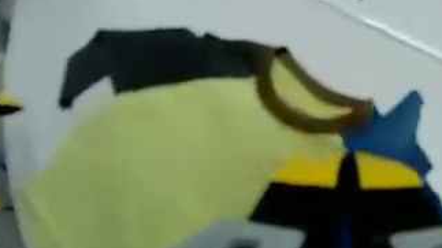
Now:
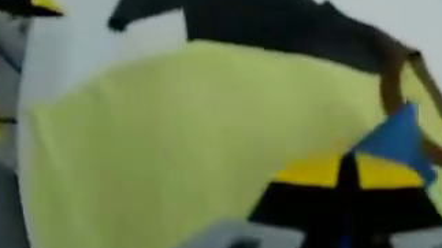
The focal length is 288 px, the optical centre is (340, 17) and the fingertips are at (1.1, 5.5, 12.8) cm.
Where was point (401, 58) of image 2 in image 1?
[270, 57]
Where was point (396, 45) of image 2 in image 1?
[263, 49]
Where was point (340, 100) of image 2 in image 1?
[228, 105]
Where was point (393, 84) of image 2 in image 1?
[266, 79]
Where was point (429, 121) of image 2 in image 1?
[301, 100]
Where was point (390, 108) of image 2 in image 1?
[266, 99]
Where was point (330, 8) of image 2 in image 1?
[209, 38]
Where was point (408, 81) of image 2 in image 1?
[278, 73]
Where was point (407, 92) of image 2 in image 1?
[278, 82]
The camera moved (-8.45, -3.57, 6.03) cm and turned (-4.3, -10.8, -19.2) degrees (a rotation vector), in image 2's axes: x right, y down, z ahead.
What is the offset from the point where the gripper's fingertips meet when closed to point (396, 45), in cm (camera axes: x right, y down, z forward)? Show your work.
In image 1: (263, 49)
Lens distortion: small
With the camera's turn undone = (263, 49) rotated by (4.3, 10.8, 19.2) degrees = (316, 10)
Shift in x = 316 - 396 = -80 px
Pixels from centre = 316 - 340 = -24 px
Depth = (focal length · move right - pixels from centre · move ahead) / shift = (288 · (-8.45) - (-24) · 6.03) / (-80) = (-2433.6 - (-144.72)) / (-80) = -2288.88 / (-80) = 28.6 cm
Right of the camera = (x - centre x) · depth / focal length = (396 - 340) · 28.6 / 288 = 5.6 cm
Down from the camera = (y - centre y) · depth / focal length = (45 - 17) · 28.6 / 288 = 2.8 cm
Offset = (right, down, depth) - fingertips = (5.6, 2.8, 28.6) - (1.1, 5.5, 12.8) = (4.5, -2.7, 15.8) cm
Between the fingers? no
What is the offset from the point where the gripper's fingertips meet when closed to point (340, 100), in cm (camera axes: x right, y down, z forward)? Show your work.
In image 1: (228, 105)
Lens distortion: too large to triangulate
Depth by eye ≈ 23.9 cm
Right of the camera ≈ 0.0 cm
Down from the camera ≈ 7.1 cm
Offset = (right, down, depth) - fingertips = (0.0, 7.1, 23.9) - (1.1, 5.5, 12.8) = (-1.1, 1.6, 11.1) cm
Between the fingers? no
